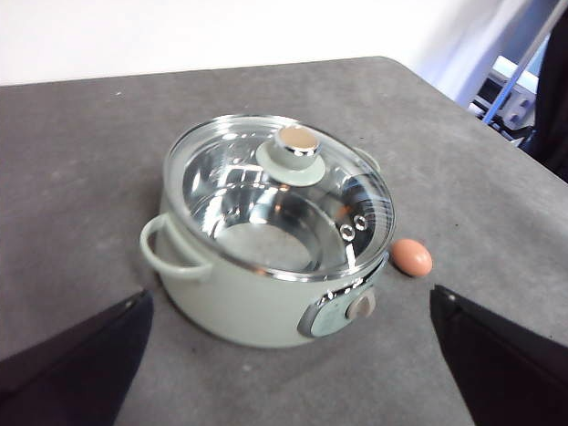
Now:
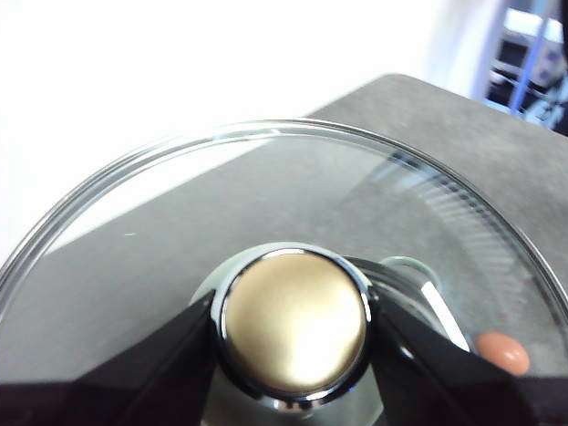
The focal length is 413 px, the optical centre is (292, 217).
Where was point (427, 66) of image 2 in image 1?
[419, 67]
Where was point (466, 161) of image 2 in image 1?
[427, 136]
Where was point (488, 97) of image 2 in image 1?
hidden
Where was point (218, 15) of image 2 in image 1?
out of view
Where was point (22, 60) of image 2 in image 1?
out of view
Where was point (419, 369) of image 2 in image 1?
on the gripper
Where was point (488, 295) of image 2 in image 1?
[413, 222]
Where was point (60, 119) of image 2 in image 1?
out of view
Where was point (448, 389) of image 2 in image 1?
on the gripper
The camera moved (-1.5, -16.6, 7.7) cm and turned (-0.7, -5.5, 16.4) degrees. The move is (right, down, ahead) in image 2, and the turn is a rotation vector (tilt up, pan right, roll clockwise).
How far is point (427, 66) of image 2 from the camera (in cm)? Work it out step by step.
Same point in image 1: (419, 67)
Lens distortion: small
Without the rotation = (419, 67) rotated by (0.7, 5.5, -16.4) degrees = (413, 20)
Disparity in y = 20 - 66 = -46 px
Pixels from centre = 20 - 217 = -197 px
Depth = (focal length * move down - pixels from centre * move ahead) / disparity = (413 * (-16.6) - (-197) * 7.7) / (-46) = (-6855.8 - (-1516.9)) / (-46) = -5338.9 / (-46) = 116.1 cm
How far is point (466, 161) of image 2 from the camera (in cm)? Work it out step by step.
Same point in image 1: (427, 136)
Lens distortion: small
Without the rotation = (427, 136) rotated by (0.7, 5.5, -16.4) degrees = (442, 86)
Disparity in y = 86 - 161 = -75 px
Pixels from centre = 86 - 217 = -131 px
Depth = (focal length * move down - pixels from centre * move ahead) / disparity = (413 * (-16.6) - (-131) * 7.7) / (-75) = (-6855.8 - (-1008.7)) / (-75) = -5847.1 / (-75) = 78.0 cm
